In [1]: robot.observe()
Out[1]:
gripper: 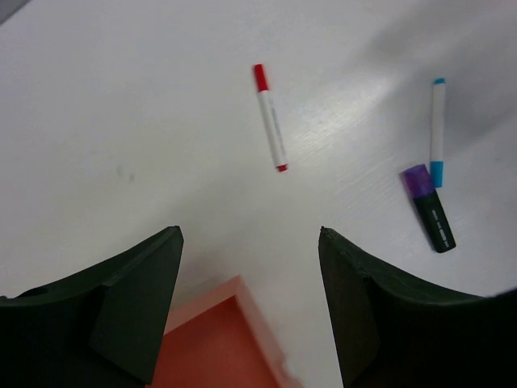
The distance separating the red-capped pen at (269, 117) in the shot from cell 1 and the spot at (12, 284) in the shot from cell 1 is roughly 38.3 centimeters.
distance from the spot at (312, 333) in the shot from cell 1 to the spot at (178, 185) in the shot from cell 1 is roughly 24.2 centimeters
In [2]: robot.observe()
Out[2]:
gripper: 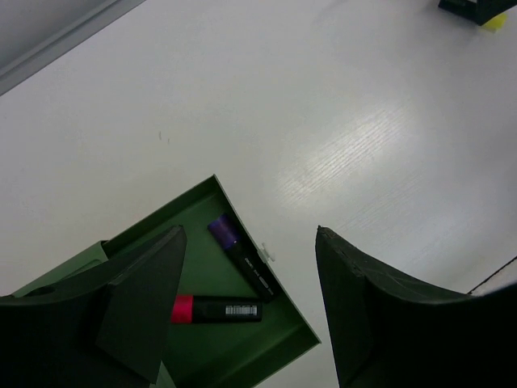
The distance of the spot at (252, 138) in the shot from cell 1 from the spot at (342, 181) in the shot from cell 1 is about 11.5 centimeters.
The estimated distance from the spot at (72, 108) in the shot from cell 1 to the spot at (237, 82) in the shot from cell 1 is 19.5 centimeters.
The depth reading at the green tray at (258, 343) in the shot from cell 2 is 33.6 centimeters.
